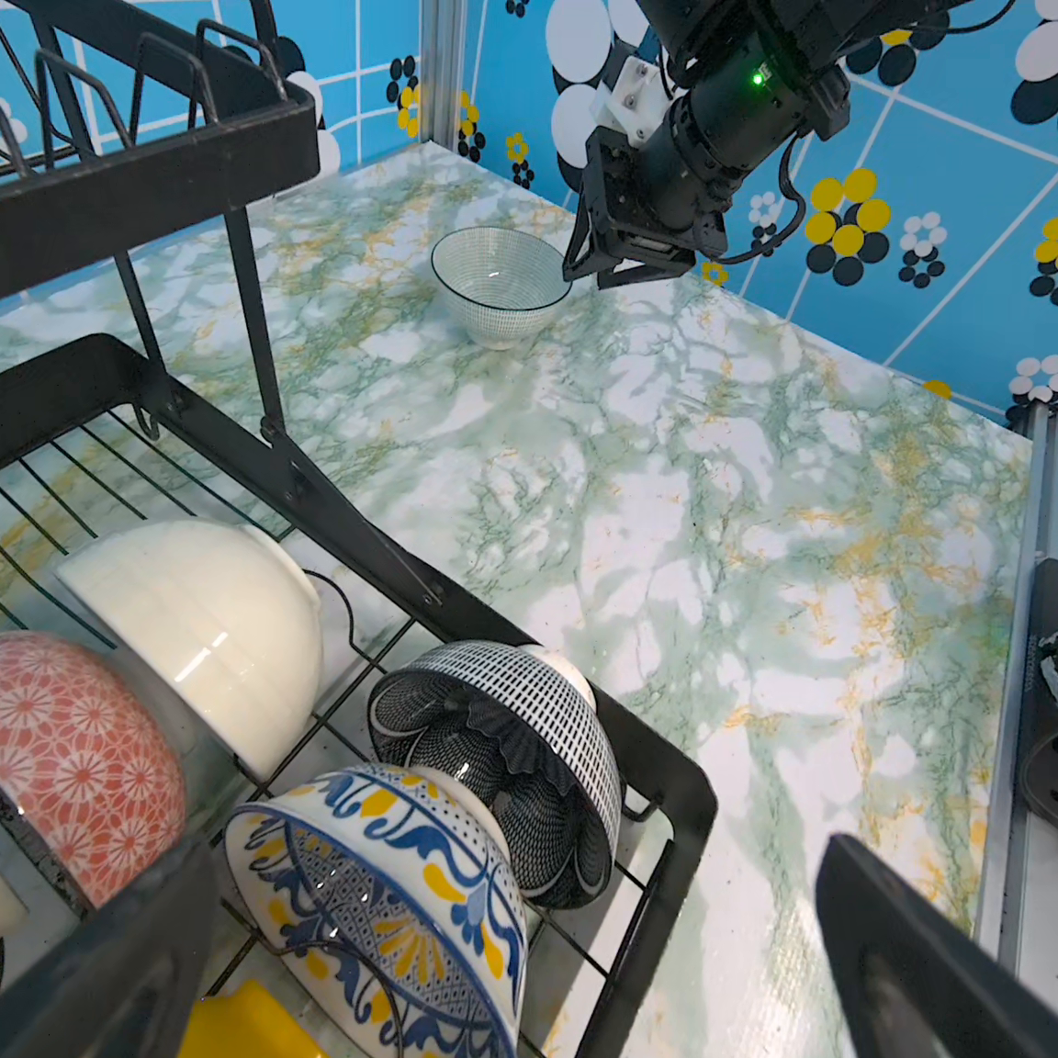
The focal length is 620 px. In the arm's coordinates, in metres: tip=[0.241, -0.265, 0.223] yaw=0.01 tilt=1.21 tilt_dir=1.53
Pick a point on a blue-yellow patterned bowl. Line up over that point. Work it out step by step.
Blue-yellow patterned bowl: pixel (368, 862)
Where the gripper would land: (456, 971)
Error right in the picture ≈ -0.026 m
Error up in the picture ≈ 0.021 m
Picture right, in the arm's axes = (cos(yaw), sin(yaw)) = (cos(0.01), sin(0.01)) = (1.000, 0.010)
Picture up, in the arm's axes = (-sin(yaw), cos(yaw)) = (-0.010, 1.000)
Move = error right × picture right + error up × picture up = -0.026 × (1.000, 0.010) + 0.021 × (-0.010, 1.000) = (-0.026, 0.021) m
Target = tip + move = (0.241, -0.265) + (-0.026, 0.021) = (0.215, -0.244) m
Distance to move = √((-0.026)² + 0.021²) = 0.033 m
Already lined up (within 0.02 m)? 0.033 ≥ 0.02, so no
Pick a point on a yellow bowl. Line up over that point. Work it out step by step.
Yellow bowl: pixel (252, 1053)
Where the gripper would land: (456, 971)
Error right in the picture ≈ -0.052 m
Error up in the picture ≈ -0.014 m
Picture right, in the arm's axes = (cos(yaw), sin(yaw)) = (cos(0.01), sin(0.01)) = (1.000, 0.010)
Picture up, in the arm's axes = (-sin(yaw), cos(yaw)) = (-0.010, 1.000)
Move = error right × picture right + error up × picture up = -0.052 × (1.000, 0.010) + (-0.014) × (-0.010, 1.000) = (-0.052, -0.015) m
Target = tip + move = (0.241, -0.265) + (-0.052, -0.015) = (0.189, -0.280) m
Distance to move = √((-0.052)² + (-0.015)²) = 0.054 m
Already lined up (within 0.02 m)? 0.054 ≥ 0.02, so no
